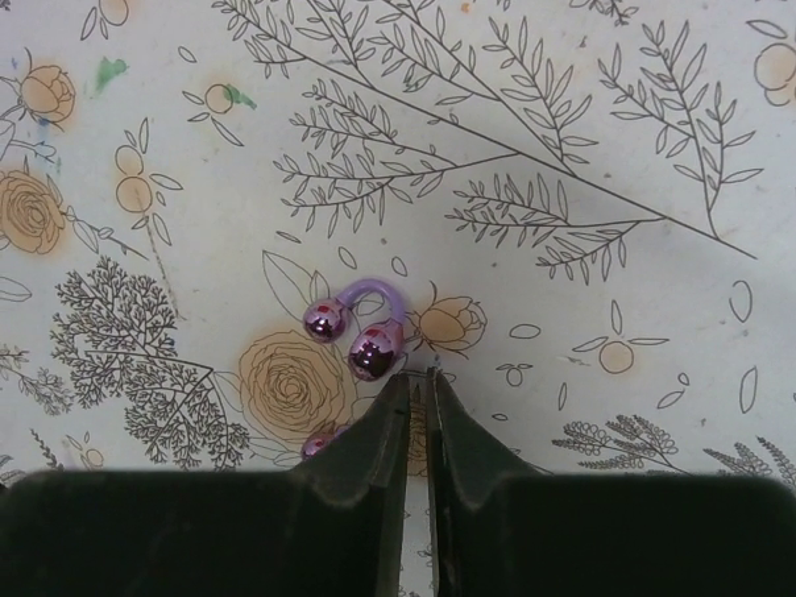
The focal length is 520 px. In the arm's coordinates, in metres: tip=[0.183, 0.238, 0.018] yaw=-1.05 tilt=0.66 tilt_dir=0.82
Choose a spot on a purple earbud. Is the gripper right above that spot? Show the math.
Purple earbud: at (373, 352)
Spot straight below the gripper: (419, 383)
Error right in the picture ≈ -0.009 m
Error up in the picture ≈ 0.012 m
Picture right, in the arm's axes = (cos(yaw), sin(yaw)) = (cos(-1.05), sin(-1.05)) = (0.498, -0.867)
Picture up, in the arm's axes = (-sin(yaw), cos(yaw)) = (0.867, 0.498)
Move = error right * picture right + error up * picture up = -0.009 * (0.498, -0.867) + 0.012 * (0.867, 0.498) = (0.006, 0.014) m
Goal = tip + move = (0.183, 0.238) + (0.006, 0.014) = (0.189, 0.252) m
Distance to move = sqrt(0.006^2 + 0.014^2) = 0.015 m
Lined up (within 0.02 m)? 0.015 < 0.02, so yes
